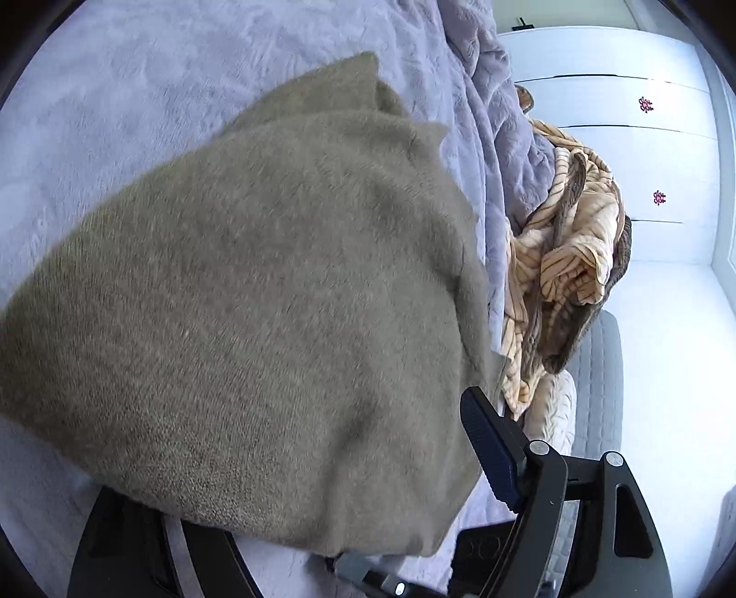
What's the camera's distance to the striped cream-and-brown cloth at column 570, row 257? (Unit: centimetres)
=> Approximately 40.3 cm
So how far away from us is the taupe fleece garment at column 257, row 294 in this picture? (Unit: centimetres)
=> Approximately 8.5 cm
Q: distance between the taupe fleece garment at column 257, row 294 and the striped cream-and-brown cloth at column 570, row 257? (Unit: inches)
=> Approximately 20.0 in
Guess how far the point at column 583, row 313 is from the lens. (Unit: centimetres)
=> Approximately 46.8 cm
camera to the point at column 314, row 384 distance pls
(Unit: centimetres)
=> Approximately 10.5 cm
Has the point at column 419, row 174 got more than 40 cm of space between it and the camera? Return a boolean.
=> False
